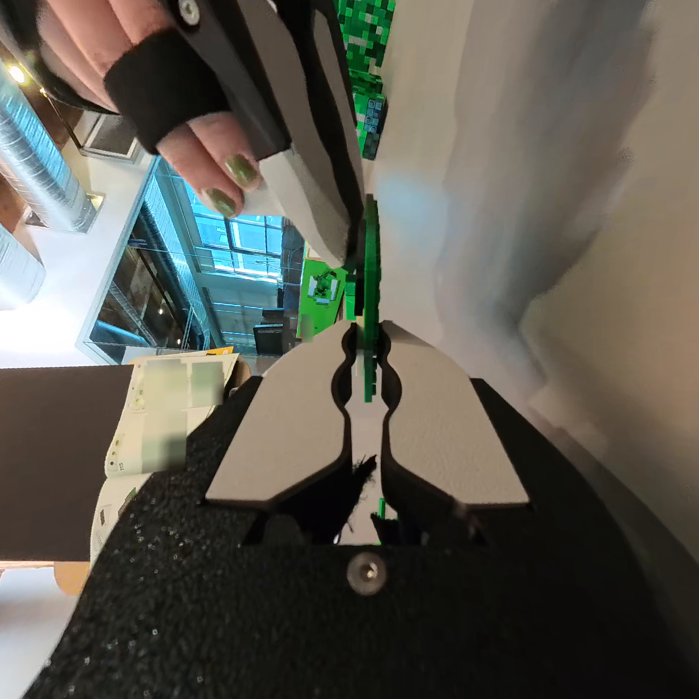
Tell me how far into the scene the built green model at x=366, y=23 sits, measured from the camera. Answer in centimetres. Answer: 39.4 centimetres.
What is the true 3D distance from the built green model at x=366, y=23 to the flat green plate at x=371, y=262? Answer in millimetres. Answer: roughly 473 millimetres
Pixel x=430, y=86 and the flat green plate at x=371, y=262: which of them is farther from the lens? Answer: Pixel x=430, y=86.
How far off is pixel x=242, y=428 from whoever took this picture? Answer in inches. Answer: The camera is 3.1 inches from pixel x=242, y=428.
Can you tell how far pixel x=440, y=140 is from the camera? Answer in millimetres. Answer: It's roughly 216 millimetres from the lens.
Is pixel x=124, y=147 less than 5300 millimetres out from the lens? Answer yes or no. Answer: Yes
